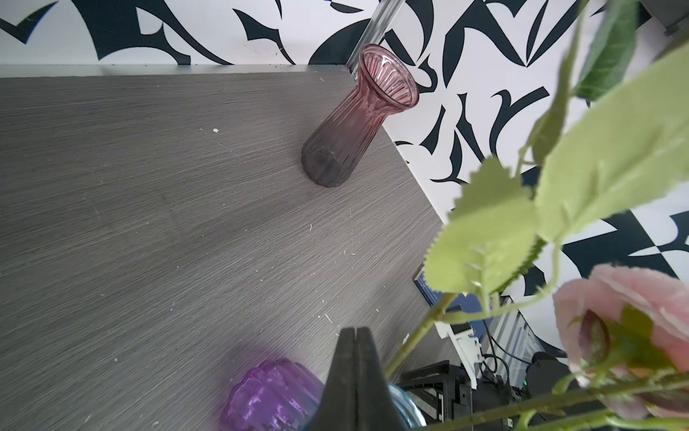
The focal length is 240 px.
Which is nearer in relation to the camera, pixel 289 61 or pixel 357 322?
pixel 357 322

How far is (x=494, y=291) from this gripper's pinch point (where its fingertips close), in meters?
0.060

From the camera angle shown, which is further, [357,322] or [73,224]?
[357,322]

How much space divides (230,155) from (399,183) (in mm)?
369

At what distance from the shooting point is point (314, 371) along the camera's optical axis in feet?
1.081

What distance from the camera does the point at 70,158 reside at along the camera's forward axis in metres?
0.283

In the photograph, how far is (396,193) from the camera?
564 millimetres

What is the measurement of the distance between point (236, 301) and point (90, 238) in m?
0.168

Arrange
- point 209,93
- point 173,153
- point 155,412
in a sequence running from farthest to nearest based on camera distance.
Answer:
point 209,93 → point 173,153 → point 155,412

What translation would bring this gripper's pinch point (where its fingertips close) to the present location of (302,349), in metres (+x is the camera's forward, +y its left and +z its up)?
(0.238, 0.069, -0.134)

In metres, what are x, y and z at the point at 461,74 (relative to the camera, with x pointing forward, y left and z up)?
(0.537, -0.241, 0.275)

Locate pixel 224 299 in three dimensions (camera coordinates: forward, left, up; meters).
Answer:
(0.308, 0.165, -0.111)

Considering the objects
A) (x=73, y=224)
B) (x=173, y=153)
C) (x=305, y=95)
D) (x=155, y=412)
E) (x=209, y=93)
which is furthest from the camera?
(x=305, y=95)

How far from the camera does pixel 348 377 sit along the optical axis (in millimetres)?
69

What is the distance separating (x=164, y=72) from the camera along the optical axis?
1.282ft

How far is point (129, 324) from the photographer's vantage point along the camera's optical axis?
255 mm

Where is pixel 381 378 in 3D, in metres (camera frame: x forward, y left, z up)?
(0.066, -0.008, -0.044)

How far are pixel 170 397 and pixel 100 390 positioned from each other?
59 mm

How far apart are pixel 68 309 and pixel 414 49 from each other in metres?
0.717

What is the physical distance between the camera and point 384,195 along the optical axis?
54.2 centimetres

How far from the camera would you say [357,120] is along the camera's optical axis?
35.1 centimetres

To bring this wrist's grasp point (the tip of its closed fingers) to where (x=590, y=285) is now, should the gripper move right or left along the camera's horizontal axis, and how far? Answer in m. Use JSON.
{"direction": "right", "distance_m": 0.134}

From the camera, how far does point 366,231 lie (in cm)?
47.3

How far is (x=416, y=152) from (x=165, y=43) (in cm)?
56.8

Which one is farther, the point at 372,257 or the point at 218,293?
the point at 372,257

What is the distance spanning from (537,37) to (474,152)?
220mm

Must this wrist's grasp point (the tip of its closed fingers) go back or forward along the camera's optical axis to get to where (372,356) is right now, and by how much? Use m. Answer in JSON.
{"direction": "back", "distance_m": 0.019}
